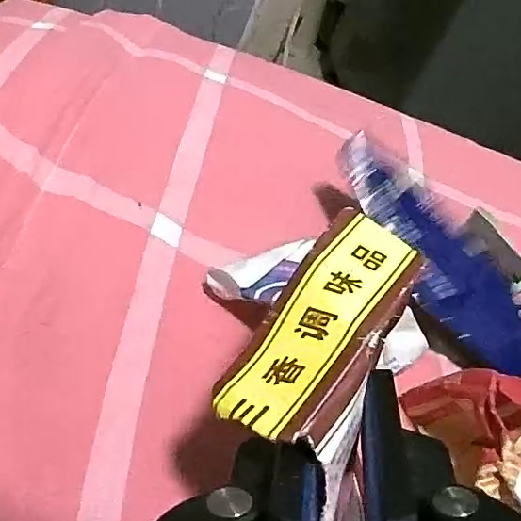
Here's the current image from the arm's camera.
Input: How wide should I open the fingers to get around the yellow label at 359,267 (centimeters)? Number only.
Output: 1.5
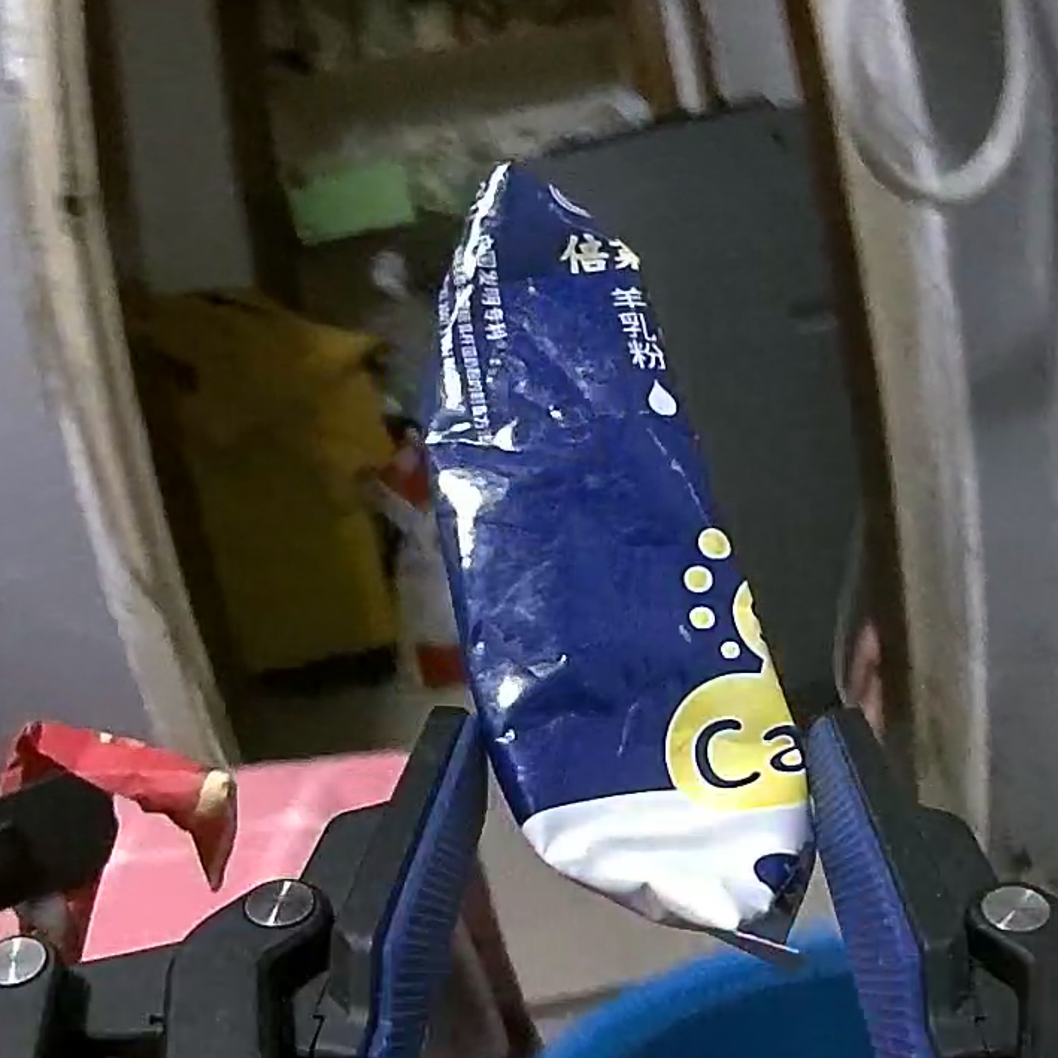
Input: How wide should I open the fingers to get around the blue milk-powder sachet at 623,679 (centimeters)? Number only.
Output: 4.1
